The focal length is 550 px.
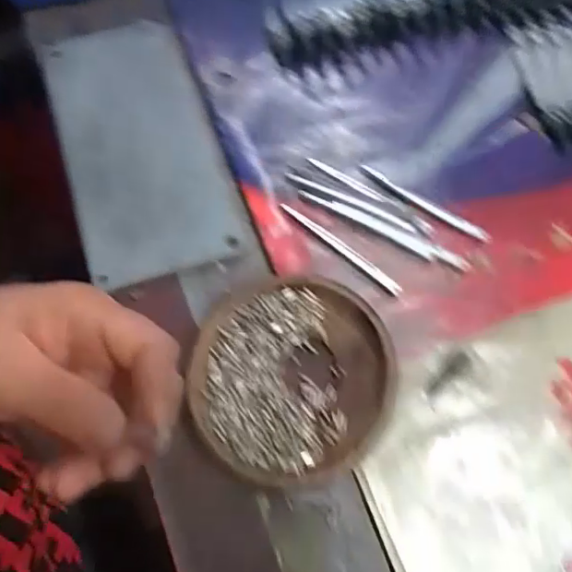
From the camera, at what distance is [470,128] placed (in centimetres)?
38.1

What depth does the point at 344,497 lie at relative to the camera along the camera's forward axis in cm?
29.4

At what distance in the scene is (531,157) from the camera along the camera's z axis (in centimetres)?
37.6

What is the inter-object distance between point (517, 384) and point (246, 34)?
0.303 meters

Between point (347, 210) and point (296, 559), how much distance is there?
206 mm

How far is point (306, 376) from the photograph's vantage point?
1.023 feet

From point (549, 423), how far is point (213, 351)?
0.640 ft

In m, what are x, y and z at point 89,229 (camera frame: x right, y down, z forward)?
(-0.122, -0.035, 0.340)

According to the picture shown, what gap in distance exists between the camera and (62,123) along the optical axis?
36.6 cm

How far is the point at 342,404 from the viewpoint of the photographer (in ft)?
0.994

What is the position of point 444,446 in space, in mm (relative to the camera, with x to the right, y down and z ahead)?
(88, 89, 304)

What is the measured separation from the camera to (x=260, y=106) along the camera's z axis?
1.267 feet

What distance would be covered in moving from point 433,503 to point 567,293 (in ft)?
0.507

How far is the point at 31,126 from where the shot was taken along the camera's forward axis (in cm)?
56.6

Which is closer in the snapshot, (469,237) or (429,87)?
(469,237)

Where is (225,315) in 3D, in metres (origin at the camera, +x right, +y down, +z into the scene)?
(-0.035, 0.017, 0.318)

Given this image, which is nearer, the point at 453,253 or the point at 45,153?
the point at 453,253

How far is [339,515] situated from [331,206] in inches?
7.30

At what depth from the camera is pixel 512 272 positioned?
346 millimetres

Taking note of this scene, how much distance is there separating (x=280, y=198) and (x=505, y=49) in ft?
0.682

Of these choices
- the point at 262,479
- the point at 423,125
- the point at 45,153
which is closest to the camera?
the point at 262,479

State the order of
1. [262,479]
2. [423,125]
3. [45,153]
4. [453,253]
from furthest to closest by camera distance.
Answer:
[45,153], [423,125], [453,253], [262,479]
